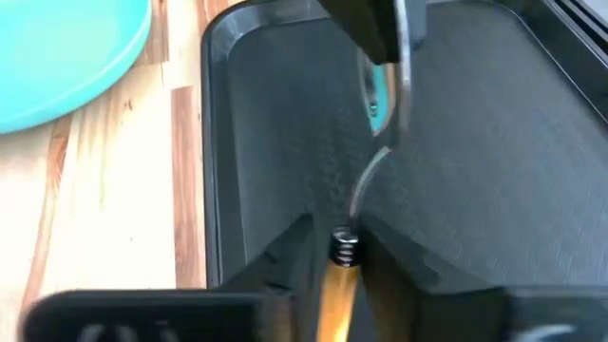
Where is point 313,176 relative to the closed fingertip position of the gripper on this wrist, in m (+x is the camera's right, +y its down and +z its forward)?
(-0.008, -0.014, 0.132)

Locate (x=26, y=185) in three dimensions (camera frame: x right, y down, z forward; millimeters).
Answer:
(-225, 12, 242)

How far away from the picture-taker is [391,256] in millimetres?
75

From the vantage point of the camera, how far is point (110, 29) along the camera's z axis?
0.324 m

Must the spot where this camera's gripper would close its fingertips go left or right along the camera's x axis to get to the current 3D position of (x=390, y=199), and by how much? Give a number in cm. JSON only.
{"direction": "right", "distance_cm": 5.0}

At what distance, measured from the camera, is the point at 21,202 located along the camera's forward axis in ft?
0.772

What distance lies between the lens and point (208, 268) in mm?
191

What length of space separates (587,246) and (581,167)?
66 mm

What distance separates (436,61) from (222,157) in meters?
0.222

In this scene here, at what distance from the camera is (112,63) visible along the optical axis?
0.265 m

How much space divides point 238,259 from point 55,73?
0.270 meters

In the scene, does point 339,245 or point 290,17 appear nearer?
point 339,245

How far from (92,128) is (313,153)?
0.642ft

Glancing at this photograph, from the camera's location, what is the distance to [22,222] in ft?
0.746

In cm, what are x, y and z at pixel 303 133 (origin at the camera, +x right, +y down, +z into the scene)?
(-0.5, -3.1, 26.1)

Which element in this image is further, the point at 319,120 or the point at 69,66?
the point at 69,66

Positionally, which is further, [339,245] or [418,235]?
[418,235]

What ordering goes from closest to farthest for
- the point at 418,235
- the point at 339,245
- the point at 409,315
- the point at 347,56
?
the point at 409,315
the point at 339,245
the point at 418,235
the point at 347,56

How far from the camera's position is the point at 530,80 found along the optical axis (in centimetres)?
28.6

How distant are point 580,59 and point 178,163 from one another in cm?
36.8

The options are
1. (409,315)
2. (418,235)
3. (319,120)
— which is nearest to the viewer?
(409,315)

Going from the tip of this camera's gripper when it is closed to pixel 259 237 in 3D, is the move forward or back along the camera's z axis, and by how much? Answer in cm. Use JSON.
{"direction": "forward", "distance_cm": 10.9}

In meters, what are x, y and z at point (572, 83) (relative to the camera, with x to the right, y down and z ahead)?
(0.243, -0.081, 0.283)

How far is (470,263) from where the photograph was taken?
0.207 m

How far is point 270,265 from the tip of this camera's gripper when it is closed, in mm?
47

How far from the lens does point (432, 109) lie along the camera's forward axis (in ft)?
0.890

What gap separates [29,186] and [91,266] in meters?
0.094
